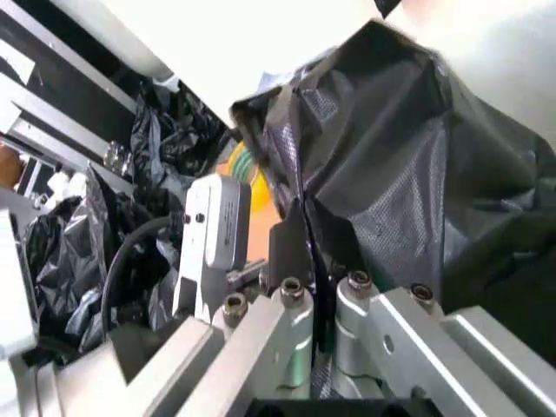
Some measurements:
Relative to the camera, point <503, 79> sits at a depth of 15.9 inches.
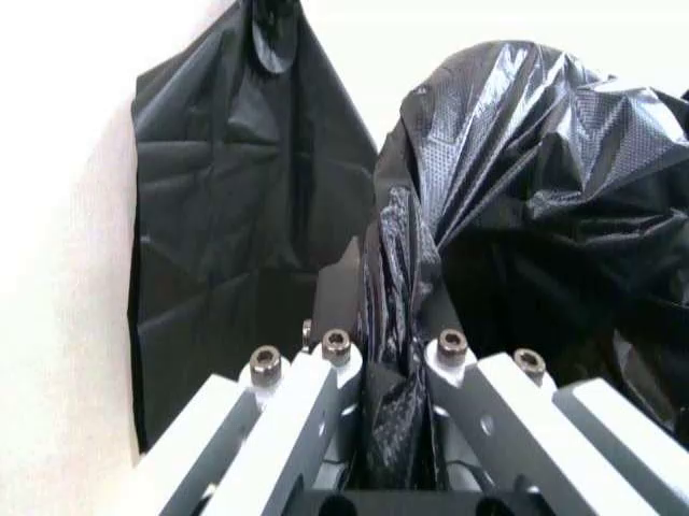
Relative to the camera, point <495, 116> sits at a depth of 4.8 inches.
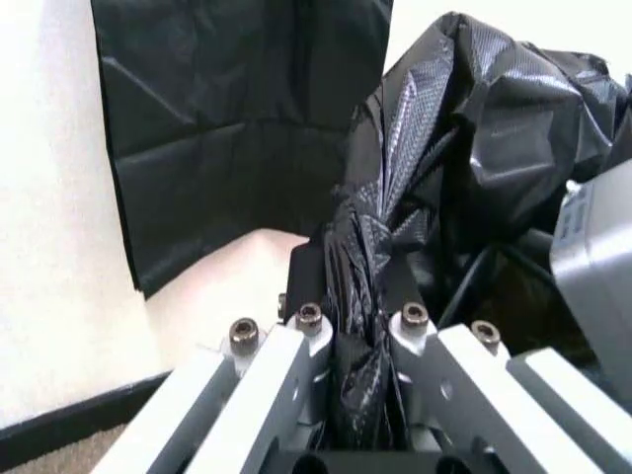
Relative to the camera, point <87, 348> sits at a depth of 15.0 inches.
